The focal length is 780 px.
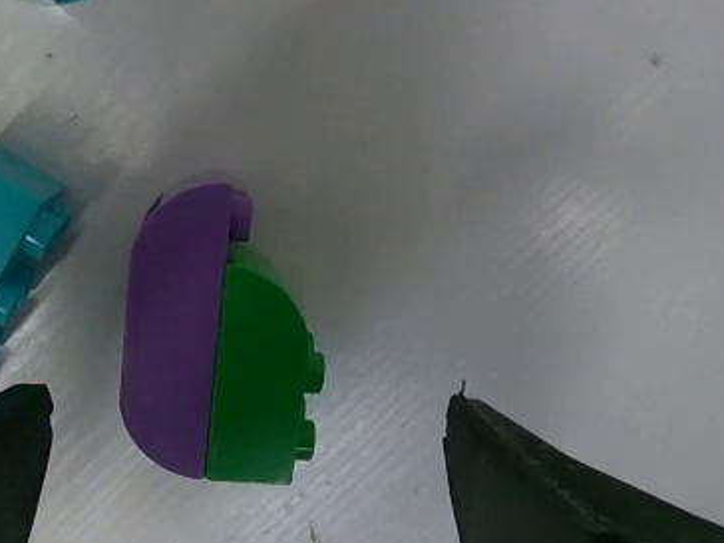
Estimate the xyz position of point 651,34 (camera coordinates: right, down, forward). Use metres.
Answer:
(0.067, -0.055, 0.194)

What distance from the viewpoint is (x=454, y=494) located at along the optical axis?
0.142 metres

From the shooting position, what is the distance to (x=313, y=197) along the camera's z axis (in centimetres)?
18.5

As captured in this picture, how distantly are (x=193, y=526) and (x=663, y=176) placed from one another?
14.7cm

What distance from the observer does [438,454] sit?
0.206 m

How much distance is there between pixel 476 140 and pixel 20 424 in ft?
0.394

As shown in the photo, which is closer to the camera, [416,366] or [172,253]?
[172,253]

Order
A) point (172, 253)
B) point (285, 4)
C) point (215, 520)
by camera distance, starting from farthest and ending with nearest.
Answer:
point (215, 520) → point (285, 4) → point (172, 253)

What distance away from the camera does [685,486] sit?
0.224 metres

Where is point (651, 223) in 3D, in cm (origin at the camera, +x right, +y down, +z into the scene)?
(7.2, -1.2, 20.4)

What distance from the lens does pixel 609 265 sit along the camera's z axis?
0.204 meters

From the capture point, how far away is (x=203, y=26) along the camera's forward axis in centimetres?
17.2

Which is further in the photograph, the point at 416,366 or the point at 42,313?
the point at 416,366

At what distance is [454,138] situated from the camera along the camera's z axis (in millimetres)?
189

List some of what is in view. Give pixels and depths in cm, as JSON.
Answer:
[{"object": "purple-and-green brick", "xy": [217, 359], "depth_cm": 15.6}]

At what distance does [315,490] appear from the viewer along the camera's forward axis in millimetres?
201

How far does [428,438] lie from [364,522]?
0.093 feet

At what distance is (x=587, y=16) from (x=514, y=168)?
0.037m
